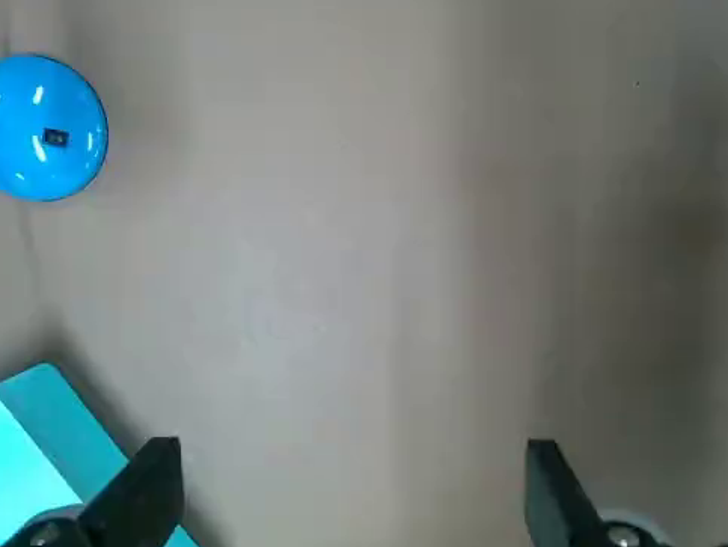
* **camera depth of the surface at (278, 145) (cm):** 58.3
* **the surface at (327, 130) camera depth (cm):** 57.8
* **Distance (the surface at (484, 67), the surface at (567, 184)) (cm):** 14.3
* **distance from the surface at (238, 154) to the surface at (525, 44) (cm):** 30.1
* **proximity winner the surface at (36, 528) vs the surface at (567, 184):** surface at (36, 528)
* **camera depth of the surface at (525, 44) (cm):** 55.4
